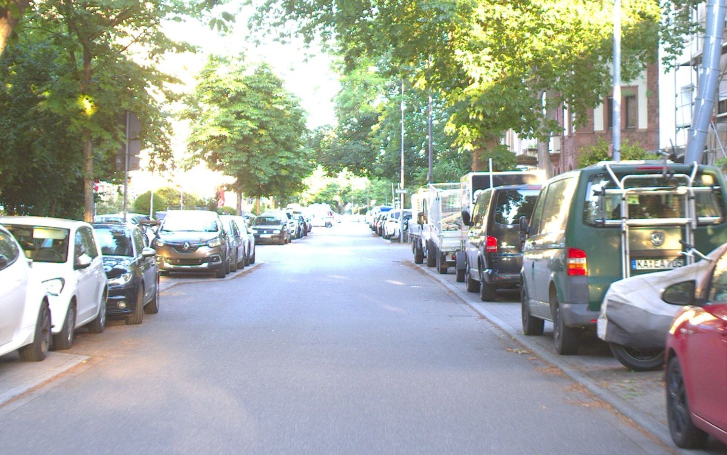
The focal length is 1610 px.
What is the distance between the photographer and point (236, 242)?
123 ft

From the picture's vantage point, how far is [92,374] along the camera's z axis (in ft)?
49.8

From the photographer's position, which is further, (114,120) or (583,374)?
(114,120)

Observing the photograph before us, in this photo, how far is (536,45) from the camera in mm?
41027

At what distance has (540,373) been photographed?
595 inches

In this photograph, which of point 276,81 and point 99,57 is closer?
point 99,57

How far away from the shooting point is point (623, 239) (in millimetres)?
15985

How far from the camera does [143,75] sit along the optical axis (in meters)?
36.2

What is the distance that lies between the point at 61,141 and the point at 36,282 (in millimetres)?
21872

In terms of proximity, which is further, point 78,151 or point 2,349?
point 78,151

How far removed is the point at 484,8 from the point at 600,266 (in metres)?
22.3

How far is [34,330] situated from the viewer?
15.9 meters

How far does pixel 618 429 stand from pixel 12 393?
17.1 feet

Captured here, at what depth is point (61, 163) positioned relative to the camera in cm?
4038

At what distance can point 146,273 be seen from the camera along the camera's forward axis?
22391 mm

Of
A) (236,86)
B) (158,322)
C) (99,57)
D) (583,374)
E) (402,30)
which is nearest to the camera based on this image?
(583,374)

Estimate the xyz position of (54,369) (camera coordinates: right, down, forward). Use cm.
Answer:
(-301, 137, 1566)

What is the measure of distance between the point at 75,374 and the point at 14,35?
712 cm

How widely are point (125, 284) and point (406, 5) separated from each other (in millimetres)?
26832

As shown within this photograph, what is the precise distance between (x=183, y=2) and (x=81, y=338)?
15607 millimetres

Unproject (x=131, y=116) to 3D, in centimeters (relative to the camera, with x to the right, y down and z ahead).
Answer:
(-511, -243, 3545)

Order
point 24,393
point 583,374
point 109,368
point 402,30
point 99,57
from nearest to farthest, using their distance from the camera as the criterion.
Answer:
1. point 24,393
2. point 583,374
3. point 109,368
4. point 99,57
5. point 402,30

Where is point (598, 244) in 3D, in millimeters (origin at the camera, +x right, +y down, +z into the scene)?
(2339, 166, 15980)
